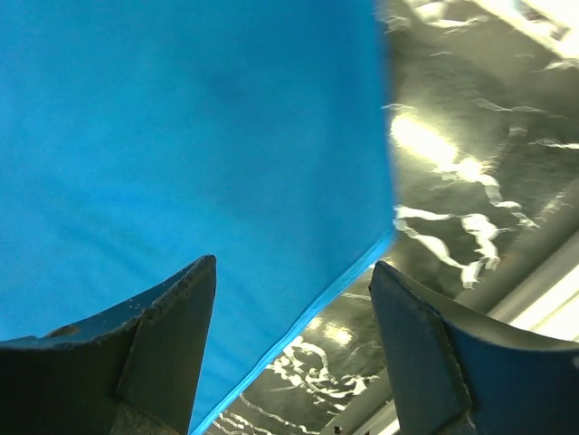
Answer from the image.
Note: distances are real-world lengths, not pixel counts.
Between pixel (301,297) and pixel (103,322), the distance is 7.2 inches.
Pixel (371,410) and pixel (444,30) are 11.6 inches apart.
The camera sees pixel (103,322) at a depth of 3.2 inches.
